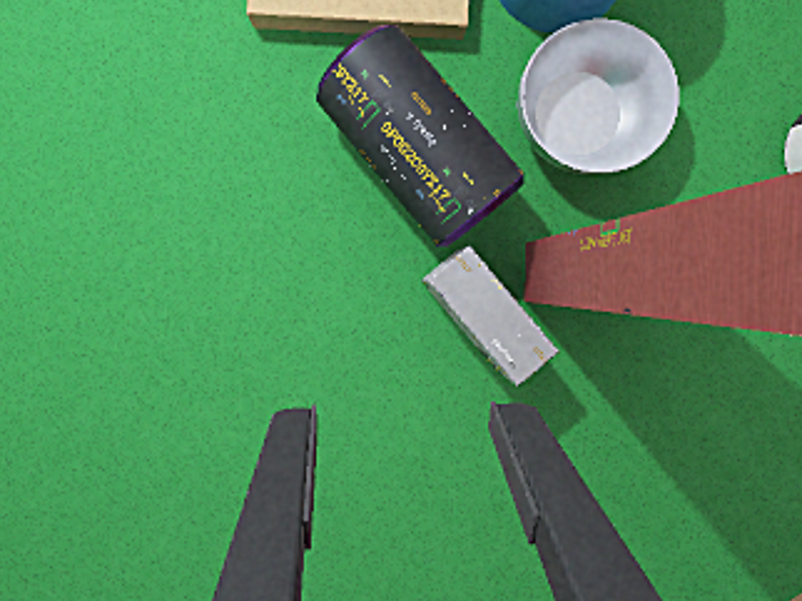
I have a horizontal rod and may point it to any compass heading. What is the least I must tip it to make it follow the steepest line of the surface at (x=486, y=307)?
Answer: Around 0°.
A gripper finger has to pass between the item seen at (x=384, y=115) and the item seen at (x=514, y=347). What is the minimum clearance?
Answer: Around 7 mm.
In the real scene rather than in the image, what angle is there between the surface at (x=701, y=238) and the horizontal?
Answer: Around 90°.
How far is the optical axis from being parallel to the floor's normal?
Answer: Around 3°.
